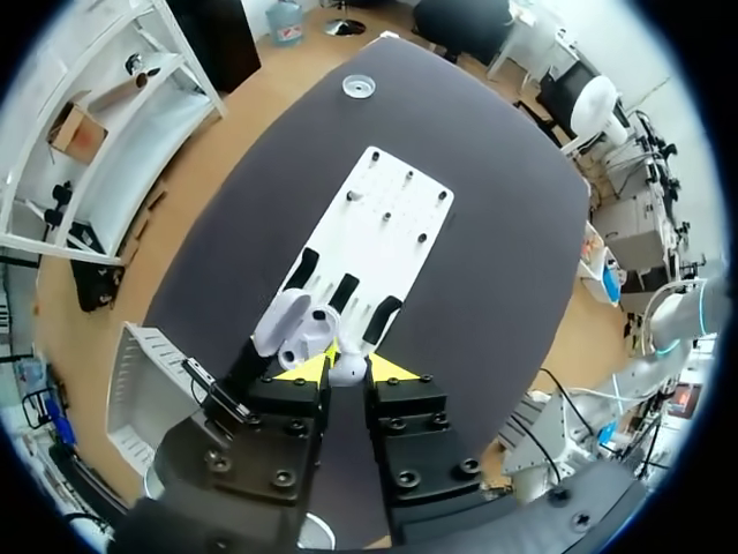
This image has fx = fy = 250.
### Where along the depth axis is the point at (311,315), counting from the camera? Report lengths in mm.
149 mm

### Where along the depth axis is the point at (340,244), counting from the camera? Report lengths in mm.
340 mm

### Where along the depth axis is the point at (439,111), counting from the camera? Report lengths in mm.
383 mm

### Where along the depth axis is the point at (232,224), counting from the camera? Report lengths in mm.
339 mm

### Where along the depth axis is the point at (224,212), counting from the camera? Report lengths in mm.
340 mm

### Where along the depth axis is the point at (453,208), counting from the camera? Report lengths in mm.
363 mm

